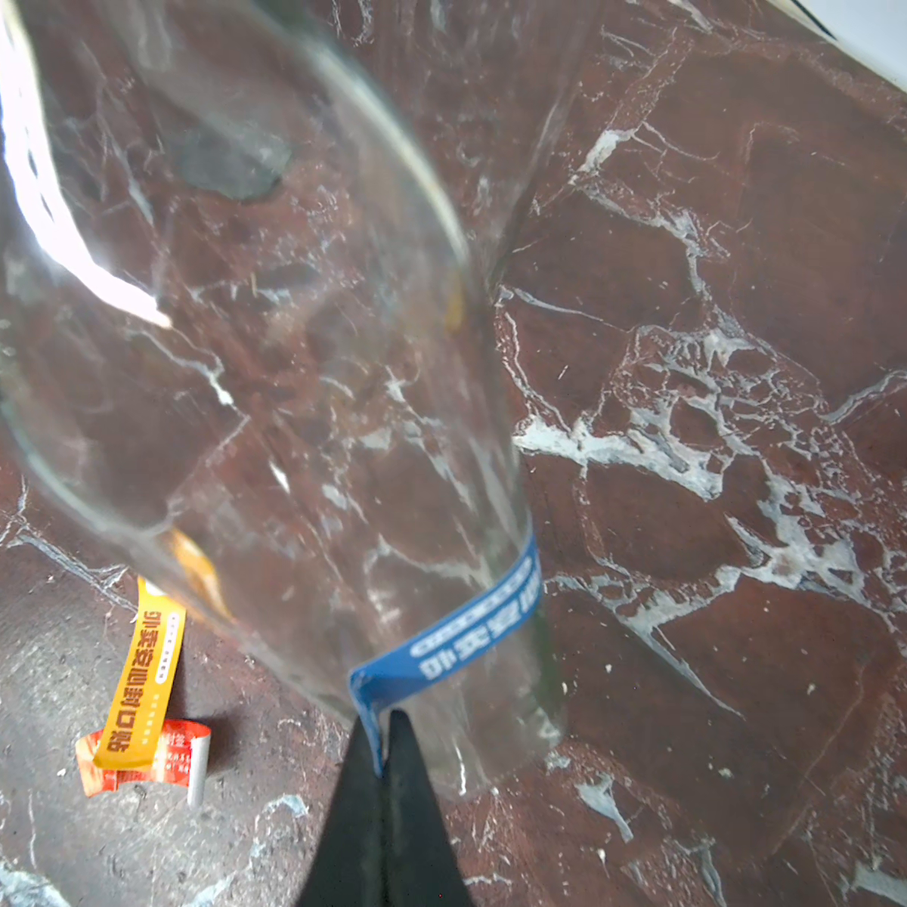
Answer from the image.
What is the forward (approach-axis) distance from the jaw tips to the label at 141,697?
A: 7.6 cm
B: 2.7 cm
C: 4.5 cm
A
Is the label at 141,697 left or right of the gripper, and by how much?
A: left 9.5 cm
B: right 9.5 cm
A
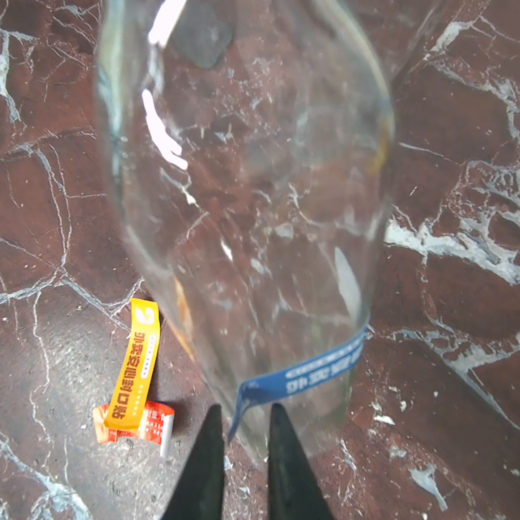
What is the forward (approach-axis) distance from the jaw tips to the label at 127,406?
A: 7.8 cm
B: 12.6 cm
A
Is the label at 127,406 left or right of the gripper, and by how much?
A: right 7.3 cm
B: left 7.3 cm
B
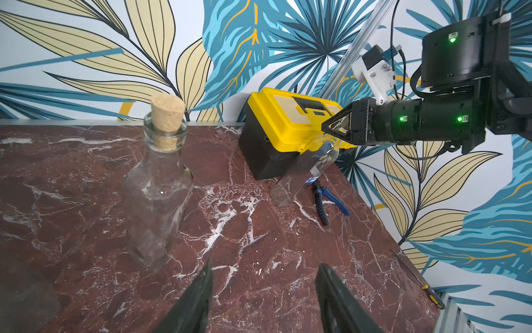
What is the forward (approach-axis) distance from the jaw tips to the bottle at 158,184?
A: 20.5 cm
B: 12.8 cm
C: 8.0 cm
C
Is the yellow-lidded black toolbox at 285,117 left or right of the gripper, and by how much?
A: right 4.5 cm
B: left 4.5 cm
A
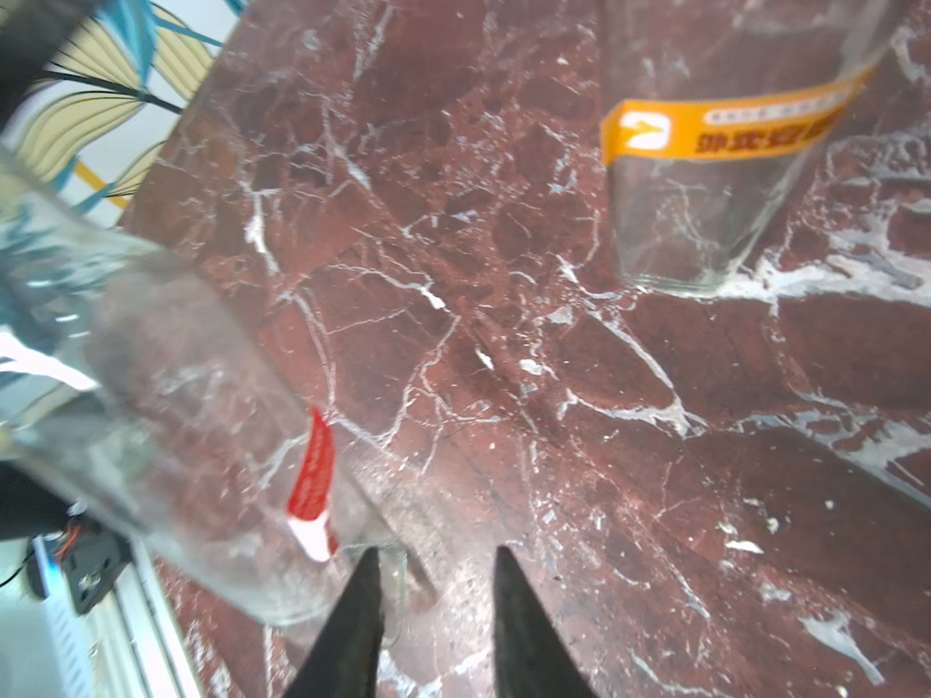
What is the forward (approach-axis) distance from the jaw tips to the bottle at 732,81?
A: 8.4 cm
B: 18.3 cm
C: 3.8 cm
C
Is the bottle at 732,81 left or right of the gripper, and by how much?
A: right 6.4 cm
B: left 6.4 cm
A
